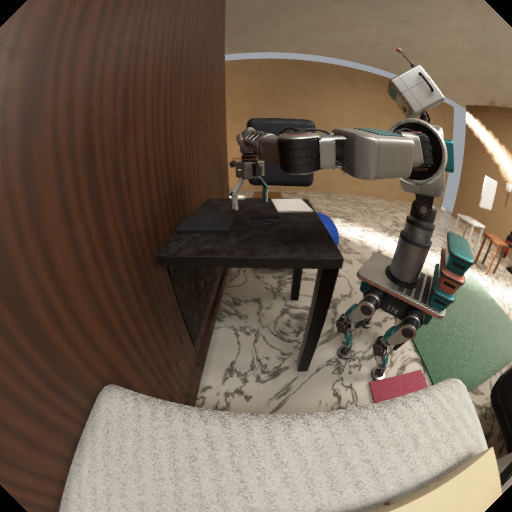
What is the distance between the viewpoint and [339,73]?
3077mm

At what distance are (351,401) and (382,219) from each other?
3.19m

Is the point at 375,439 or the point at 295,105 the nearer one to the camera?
the point at 375,439

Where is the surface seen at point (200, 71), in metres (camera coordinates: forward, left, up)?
(0.815, 0.316, 1.050)

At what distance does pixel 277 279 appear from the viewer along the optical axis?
1.77 meters

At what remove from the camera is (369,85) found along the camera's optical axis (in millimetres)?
3111

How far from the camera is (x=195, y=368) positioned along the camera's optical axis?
3.154 feet

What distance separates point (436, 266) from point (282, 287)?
1.17 meters

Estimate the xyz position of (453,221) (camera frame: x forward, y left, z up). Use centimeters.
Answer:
(339.7, -487.7, 85.2)

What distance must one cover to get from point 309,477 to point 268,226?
80.7 cm

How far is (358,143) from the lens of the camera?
34.5 cm

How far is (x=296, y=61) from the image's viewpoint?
3039 millimetres

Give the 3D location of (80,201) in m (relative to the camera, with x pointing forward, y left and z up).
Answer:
(0.304, 0.358, 0.111)

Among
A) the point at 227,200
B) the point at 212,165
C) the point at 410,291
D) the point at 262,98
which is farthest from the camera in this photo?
the point at 262,98

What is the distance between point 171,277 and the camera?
0.75m

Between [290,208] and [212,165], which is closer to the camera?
[290,208]

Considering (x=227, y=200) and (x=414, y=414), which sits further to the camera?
(x=227, y=200)

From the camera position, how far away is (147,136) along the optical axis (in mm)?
514

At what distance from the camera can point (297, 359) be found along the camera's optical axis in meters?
1.09

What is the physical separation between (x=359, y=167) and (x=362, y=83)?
5162 millimetres

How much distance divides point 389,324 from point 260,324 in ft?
3.14

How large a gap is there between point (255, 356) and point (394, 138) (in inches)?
47.28

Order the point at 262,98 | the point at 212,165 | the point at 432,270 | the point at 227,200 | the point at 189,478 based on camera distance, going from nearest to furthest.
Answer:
the point at 189,478 < the point at 227,200 < the point at 212,165 < the point at 432,270 < the point at 262,98
